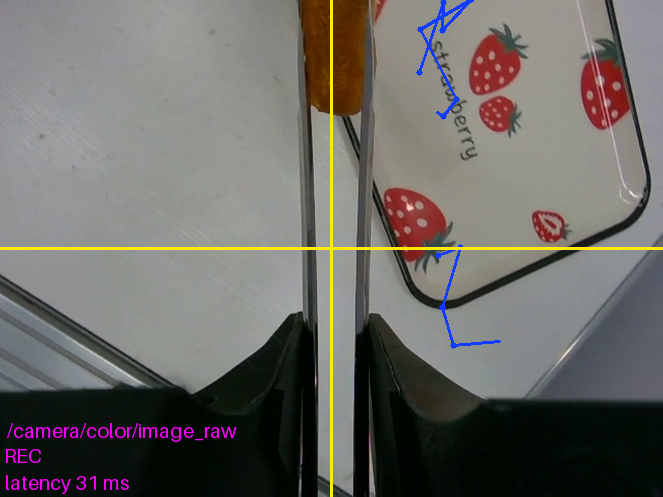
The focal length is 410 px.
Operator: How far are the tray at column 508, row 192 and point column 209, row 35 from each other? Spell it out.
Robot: Thirty centimetres
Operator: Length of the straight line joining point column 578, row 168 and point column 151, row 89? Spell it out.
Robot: Forty centimetres
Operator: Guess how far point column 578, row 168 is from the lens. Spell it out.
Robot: Forty centimetres
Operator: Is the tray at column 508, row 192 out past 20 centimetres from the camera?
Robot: Yes
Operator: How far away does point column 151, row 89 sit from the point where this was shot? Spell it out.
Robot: Thirty-three centimetres
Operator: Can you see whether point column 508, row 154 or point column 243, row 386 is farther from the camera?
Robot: Point column 508, row 154
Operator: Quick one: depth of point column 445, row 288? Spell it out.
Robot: Forty centimetres
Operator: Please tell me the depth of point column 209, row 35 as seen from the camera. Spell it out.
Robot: Thirty-three centimetres
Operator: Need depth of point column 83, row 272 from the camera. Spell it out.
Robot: Thirty-five centimetres
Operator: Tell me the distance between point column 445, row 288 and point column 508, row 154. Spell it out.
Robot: Fourteen centimetres
